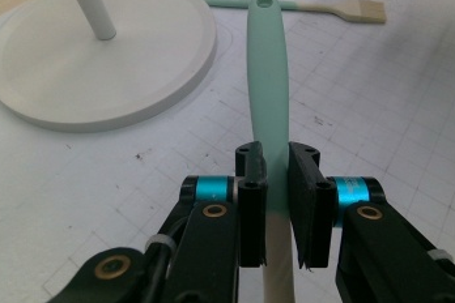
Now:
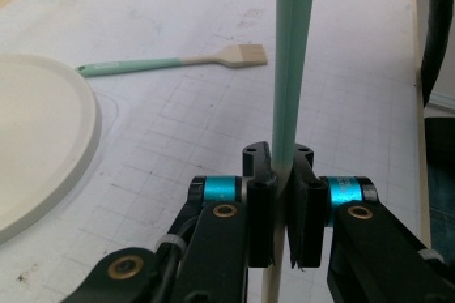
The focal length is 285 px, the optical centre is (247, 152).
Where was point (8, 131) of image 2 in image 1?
[141, 37]
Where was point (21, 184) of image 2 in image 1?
[147, 82]
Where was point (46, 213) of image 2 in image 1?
[162, 111]
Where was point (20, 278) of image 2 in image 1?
[137, 156]
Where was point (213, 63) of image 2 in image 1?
[329, 13]
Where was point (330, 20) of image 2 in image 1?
out of view
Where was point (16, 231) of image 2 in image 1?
[138, 119]
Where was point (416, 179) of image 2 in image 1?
out of view
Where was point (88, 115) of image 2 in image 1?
[208, 37]
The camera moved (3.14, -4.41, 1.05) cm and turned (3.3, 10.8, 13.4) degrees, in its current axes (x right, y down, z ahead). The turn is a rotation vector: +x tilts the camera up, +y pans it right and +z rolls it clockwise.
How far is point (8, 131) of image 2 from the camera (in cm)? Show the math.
Same point in image 1: (141, 37)
Lens distortion: small
Corrected for the turn = (141, 37) rotated by (-3.3, -10.8, -13.4) degrees = (53, 81)
Parallax in y = 81 − 131 = -50 px
Pixels from centre = 81 − 152 = -71 px
Depth = (focal length × move down − pixels from centre × move ahead) ÷ parallax = (285 × (-4.41) − (-71) × 1.05) ÷ (-50) = (-1256.85 − (-74.55)) ÷ (-50) = -1182.3 ÷ (-50) = 23.6 cm
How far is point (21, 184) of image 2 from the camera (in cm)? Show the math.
Same point in image 1: (147, 82)
Lens distortion: small
Corrected for the turn = (147, 82) rotated by (-3.3, -10.8, -13.4) degrees = (70, 127)
Parallax in y = 127 − 184 = -57 px
Pixels from centre = 127 − 152 = -25 px
Depth = (focal length × move down − pixels from centre × move ahead) ÷ parallax = (285 × (-4.41) − (-25) × 1.05) ÷ (-57) = (-1256.85 − (-26.25)) ÷ (-57) = -1230.6 ÷ (-57) = 21.6 cm
